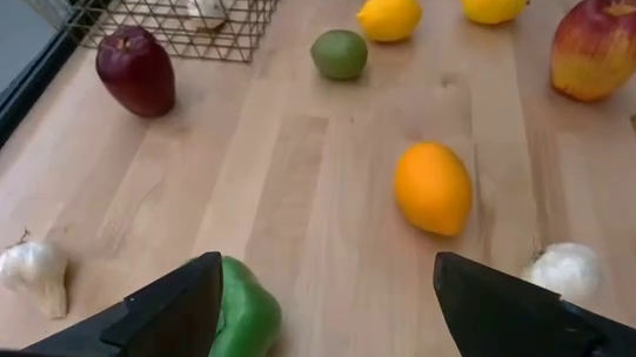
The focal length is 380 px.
deeper object, the lime vs the green pepper = lime
the lime_width (millimeters) = 57
